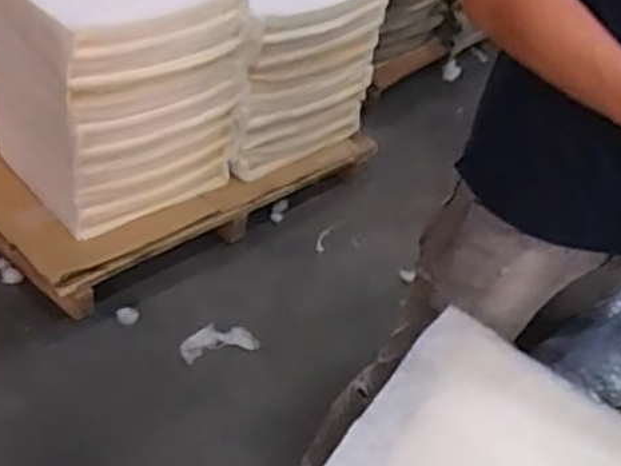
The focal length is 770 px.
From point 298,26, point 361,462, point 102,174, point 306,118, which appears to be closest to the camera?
point 361,462

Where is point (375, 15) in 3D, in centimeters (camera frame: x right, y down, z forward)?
(16.0, -55.1, 206.8)

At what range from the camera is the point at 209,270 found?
198.6cm

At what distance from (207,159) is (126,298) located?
40.8 cm

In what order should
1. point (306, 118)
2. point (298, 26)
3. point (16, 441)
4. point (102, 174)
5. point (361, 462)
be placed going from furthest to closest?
point (306, 118)
point (298, 26)
point (102, 174)
point (16, 441)
point (361, 462)

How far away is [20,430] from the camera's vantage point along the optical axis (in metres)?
1.538

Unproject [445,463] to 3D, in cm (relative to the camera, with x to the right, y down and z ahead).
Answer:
(13.8, 23.9, 78.3)

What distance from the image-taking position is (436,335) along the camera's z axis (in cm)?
91.5

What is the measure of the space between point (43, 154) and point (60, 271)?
1.212 ft

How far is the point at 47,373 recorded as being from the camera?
165.9 centimetres

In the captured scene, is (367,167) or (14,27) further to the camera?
(367,167)

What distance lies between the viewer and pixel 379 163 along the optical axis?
2.365m

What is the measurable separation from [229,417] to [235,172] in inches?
28.20

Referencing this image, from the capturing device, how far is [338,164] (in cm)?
229.6

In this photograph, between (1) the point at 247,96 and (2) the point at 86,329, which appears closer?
(2) the point at 86,329

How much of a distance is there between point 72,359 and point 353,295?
0.711 metres

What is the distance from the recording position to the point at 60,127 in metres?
1.798

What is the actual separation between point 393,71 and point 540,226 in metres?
1.762

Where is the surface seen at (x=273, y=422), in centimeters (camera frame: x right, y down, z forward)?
(-8.2, 40.9, 161.6)

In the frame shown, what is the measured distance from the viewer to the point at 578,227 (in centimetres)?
104.8

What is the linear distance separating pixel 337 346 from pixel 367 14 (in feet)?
2.816

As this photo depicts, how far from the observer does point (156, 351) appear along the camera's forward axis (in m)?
1.745
